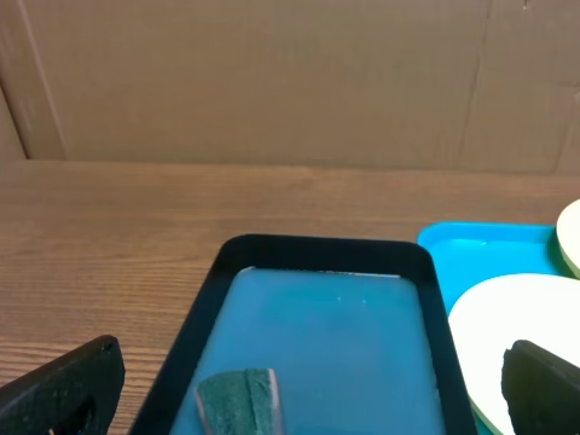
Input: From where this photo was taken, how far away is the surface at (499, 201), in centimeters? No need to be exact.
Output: The camera is 49 centimeters from the surface at (499, 201).
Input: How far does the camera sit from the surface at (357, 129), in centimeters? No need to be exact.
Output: Its depth is about 58 centimeters.
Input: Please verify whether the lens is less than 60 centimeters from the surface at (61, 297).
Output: Yes.
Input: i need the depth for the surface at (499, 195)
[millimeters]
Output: Maybe 508 millimeters.
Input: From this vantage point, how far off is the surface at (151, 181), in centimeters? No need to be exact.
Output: Around 59 centimeters.
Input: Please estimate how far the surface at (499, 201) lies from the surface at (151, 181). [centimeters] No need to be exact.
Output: That's roughly 48 centimeters.
